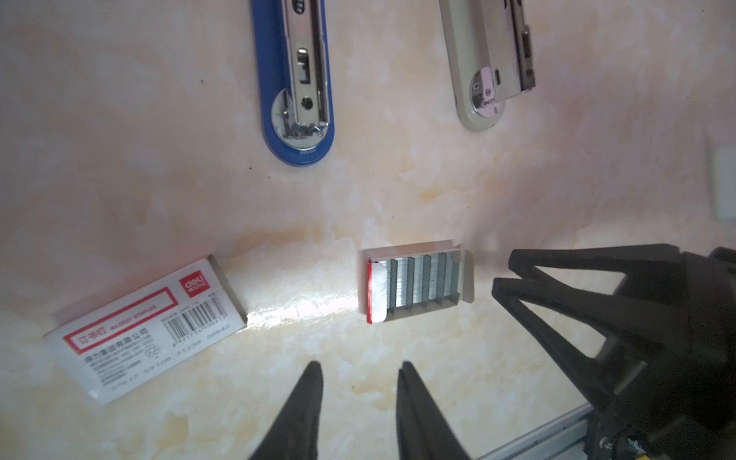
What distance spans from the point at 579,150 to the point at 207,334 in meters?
0.307

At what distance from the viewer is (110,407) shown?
0.129m

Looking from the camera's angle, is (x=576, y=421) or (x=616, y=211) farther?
(x=576, y=421)

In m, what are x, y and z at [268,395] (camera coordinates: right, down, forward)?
(-0.055, 0.095, 0.157)

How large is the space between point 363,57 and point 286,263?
0.389 ft

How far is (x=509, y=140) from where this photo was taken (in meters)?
0.194

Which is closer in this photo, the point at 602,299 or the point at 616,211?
the point at 602,299

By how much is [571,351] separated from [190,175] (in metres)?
0.228

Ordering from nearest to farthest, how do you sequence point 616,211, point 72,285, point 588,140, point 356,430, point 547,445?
point 72,285 → point 356,430 → point 588,140 → point 616,211 → point 547,445

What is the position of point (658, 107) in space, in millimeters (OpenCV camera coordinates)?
(299, -114, 257)

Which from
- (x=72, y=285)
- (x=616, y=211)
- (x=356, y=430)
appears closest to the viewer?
(x=72, y=285)

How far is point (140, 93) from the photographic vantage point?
0.114m

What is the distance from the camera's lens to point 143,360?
0.398 ft

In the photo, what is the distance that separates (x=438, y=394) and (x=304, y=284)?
147mm

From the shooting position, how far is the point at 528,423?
26.3 cm

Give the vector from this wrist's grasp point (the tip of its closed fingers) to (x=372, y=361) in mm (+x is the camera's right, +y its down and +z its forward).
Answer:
(11, 36, 87)

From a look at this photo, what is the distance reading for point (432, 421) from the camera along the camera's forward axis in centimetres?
6.6

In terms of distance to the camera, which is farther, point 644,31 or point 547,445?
point 547,445

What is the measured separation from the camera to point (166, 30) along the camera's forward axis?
0.113 m

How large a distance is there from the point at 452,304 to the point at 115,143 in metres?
0.211

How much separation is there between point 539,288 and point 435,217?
0.073m

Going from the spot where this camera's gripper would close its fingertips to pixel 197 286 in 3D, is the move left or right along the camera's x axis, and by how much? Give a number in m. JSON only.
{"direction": "left", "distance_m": 0.077}

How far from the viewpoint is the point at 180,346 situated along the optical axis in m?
0.126

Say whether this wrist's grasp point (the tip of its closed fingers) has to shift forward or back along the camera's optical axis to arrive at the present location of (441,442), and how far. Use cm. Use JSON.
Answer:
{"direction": "back", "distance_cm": 3.4}

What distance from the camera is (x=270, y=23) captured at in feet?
0.390

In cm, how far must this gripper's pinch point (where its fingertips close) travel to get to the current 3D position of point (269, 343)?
7.9

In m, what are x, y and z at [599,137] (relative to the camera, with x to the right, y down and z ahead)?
(0.217, -0.077, 0.231)
